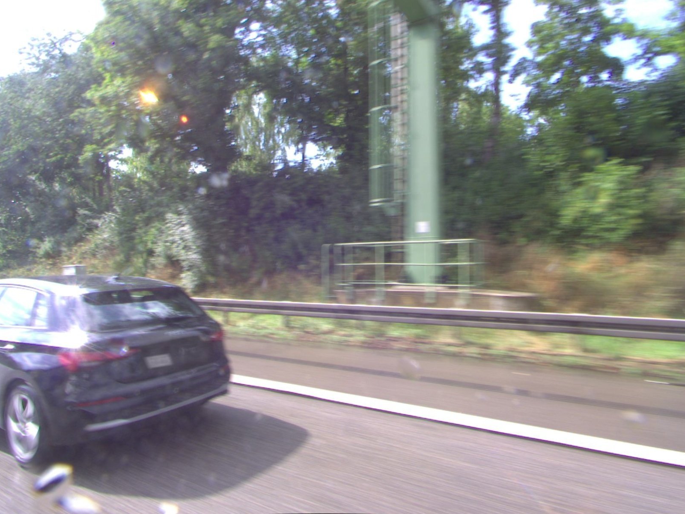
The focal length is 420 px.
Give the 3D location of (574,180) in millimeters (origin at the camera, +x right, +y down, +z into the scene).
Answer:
(6406, -2044, 12012)

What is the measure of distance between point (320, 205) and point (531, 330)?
35.3ft

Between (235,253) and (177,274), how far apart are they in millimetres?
3810

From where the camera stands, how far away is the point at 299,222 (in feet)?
51.3

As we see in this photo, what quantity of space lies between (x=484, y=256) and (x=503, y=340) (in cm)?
411

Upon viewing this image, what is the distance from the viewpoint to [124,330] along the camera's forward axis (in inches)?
124

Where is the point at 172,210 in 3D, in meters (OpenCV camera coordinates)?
(-8.08, -2.10, 19.59)

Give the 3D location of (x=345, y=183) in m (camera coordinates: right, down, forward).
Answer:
(0.11, -2.67, 16.12)

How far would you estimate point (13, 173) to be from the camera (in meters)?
27.8

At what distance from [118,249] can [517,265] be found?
17585mm

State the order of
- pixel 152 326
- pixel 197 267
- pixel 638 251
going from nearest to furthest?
1. pixel 152 326
2. pixel 638 251
3. pixel 197 267

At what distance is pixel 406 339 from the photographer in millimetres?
8263

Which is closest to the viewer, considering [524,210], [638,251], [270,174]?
[638,251]

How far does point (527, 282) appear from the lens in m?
10.5

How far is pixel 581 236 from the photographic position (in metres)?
11.2

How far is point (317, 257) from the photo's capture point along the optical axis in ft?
47.3

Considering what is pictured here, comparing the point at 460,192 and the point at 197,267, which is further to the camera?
the point at 197,267

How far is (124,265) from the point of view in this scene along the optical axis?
19.4 metres

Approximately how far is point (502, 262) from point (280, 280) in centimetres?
697

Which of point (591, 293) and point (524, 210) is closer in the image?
point (591, 293)

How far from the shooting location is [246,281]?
598 inches

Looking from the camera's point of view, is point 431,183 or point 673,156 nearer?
point 431,183

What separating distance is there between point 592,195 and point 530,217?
1504 mm
